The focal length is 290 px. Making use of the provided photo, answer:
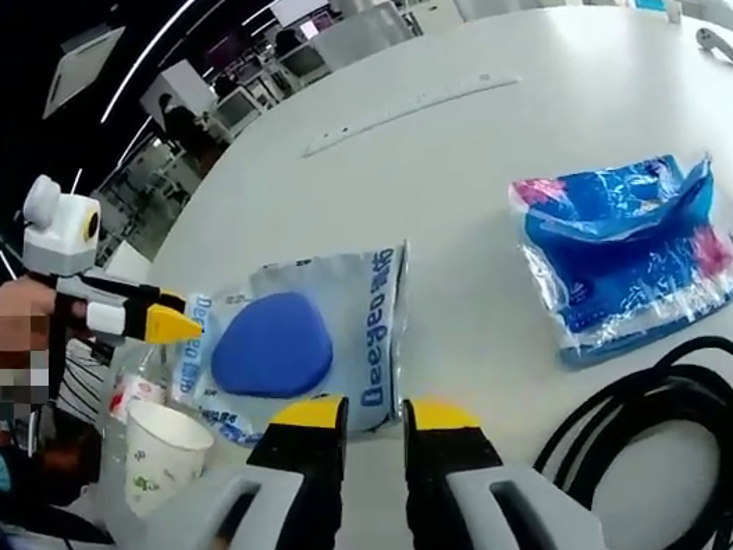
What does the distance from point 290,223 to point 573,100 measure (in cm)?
31.3

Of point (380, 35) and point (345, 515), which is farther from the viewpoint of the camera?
point (380, 35)

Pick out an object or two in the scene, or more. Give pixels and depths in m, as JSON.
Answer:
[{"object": "round white table", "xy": [580, 85], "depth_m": 0.200}]

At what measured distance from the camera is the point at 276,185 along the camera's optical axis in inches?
14.48

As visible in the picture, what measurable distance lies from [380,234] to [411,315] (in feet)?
0.24

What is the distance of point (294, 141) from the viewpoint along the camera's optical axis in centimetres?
45.6

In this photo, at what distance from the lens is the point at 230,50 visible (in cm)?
240.7

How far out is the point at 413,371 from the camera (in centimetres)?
13.9

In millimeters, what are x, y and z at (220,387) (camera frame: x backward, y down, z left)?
(-188, 84, 109)

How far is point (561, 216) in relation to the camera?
0.13 meters

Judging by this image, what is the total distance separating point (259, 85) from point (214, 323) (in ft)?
11.38

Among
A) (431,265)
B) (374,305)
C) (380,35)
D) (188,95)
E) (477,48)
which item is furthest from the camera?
(188,95)

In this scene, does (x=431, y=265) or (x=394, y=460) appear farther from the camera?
(x=431, y=265)

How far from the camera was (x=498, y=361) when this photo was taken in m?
0.12

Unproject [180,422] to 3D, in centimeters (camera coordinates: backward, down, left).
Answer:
(-16.1, 10.7, 13.5)

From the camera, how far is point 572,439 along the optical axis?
0.08 m

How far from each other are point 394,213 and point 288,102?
31.02 inches

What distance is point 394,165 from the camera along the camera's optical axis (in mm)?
256
